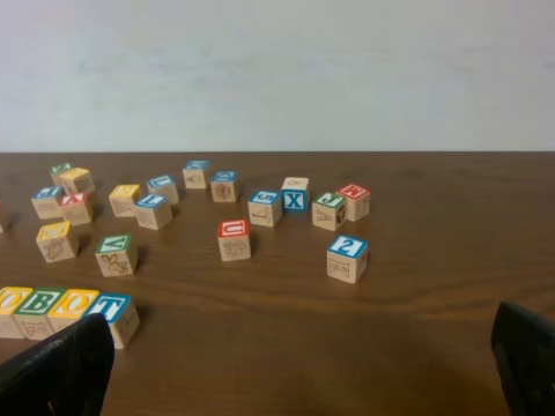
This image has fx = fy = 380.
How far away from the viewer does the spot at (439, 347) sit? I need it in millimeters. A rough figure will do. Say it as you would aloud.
two hundred eighty-two millimetres
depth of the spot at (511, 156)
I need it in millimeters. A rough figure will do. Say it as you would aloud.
five hundred fifty-seven millimetres
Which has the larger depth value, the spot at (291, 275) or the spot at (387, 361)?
the spot at (291, 275)
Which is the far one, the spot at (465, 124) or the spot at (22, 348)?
the spot at (465, 124)
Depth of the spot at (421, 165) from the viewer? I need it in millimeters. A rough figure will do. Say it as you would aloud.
five hundred fifty-one millimetres
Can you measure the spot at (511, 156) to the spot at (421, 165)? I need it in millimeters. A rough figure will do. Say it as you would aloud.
one hundred forty-six millimetres
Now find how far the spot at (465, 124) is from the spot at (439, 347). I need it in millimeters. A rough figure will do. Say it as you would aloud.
four hundred five millimetres
